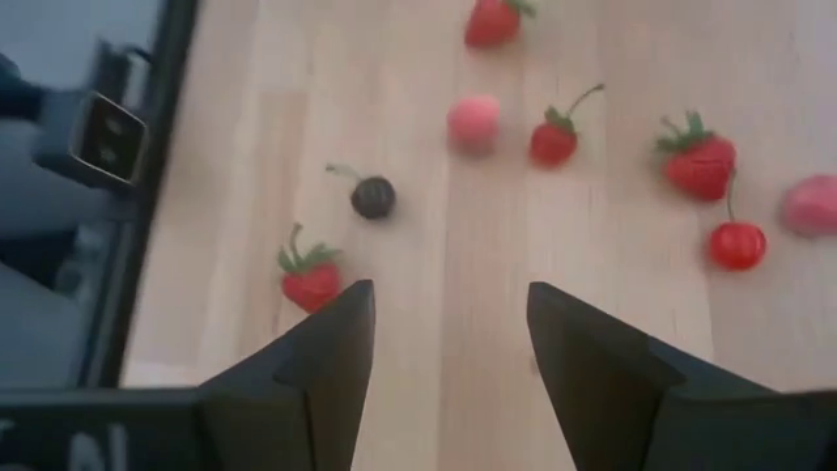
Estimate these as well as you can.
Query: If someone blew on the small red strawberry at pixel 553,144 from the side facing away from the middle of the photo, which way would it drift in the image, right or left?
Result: Left.
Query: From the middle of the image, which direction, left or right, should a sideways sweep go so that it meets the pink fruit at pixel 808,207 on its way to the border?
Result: Right.
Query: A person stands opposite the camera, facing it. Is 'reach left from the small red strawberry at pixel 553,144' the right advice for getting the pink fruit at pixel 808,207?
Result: Yes.
